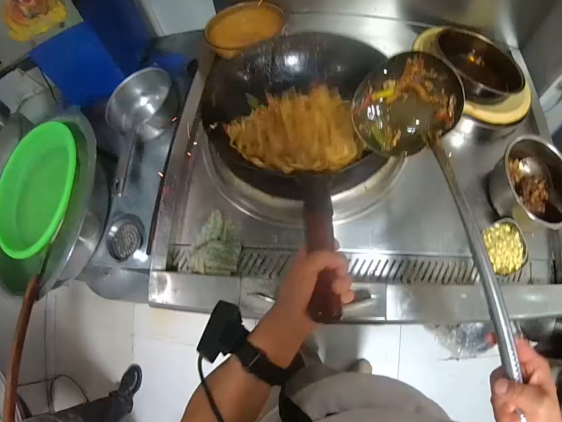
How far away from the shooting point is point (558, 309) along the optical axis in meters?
0.426

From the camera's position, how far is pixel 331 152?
1.566 ft

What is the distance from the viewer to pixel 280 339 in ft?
1.043

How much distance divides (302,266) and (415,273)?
29.8 centimetres

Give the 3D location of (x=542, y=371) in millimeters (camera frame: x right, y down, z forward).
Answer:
(243, 147, 188)

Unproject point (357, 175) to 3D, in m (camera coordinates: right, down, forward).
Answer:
(0.136, -0.065, 0.550)

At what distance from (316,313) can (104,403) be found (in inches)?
52.30

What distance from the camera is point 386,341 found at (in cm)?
113.2

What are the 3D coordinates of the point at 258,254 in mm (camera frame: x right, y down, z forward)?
(-42, 80, 574)

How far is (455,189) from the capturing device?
0.287 metres

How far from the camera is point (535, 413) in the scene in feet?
0.540

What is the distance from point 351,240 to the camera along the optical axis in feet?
1.812

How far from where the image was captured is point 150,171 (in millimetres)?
631

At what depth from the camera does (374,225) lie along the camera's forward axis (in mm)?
555
